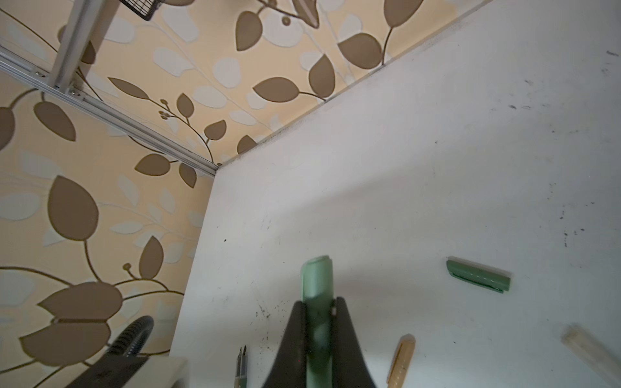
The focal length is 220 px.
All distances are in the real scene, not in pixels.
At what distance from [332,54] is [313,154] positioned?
0.211 metres

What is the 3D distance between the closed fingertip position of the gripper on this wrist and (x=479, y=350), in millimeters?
233

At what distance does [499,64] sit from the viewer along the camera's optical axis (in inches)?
12.72

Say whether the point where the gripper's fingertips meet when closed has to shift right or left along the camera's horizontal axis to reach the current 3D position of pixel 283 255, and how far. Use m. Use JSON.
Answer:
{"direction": "left", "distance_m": 0.069}

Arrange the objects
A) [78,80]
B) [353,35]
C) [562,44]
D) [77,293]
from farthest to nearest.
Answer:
[78,80]
[77,293]
[353,35]
[562,44]

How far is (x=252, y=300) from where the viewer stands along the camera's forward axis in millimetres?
436

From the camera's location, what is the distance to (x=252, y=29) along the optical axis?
44.2 cm

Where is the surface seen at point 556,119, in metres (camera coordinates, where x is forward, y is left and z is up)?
(0.257, -0.281, 0.077)

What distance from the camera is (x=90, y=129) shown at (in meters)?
0.584

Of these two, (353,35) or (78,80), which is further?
(78,80)

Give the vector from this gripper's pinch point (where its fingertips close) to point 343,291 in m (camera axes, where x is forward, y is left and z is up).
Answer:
(0.237, -0.039, -0.097)

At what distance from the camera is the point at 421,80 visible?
0.398 meters

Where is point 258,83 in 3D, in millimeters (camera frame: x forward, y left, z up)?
(542, 150, 245)

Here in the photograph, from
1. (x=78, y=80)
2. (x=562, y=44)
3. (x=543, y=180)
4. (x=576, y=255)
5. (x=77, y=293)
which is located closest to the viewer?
(x=576, y=255)

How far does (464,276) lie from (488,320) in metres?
0.042

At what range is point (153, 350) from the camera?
0.568 meters

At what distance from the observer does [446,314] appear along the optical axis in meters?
0.248

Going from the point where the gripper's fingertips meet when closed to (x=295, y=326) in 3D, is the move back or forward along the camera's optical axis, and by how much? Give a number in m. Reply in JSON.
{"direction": "back", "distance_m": 0.019}

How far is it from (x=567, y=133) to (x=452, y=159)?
11.4 cm

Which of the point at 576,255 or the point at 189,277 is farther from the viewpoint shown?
the point at 189,277

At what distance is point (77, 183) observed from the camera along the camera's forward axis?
1.759 ft

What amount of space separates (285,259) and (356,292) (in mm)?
160

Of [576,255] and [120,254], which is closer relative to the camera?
[576,255]

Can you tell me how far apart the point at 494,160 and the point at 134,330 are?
15.32 inches

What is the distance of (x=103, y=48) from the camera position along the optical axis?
0.477m

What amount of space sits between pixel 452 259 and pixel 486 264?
1.27 inches

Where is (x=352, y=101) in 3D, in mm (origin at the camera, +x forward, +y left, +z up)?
(489, -77, 182)
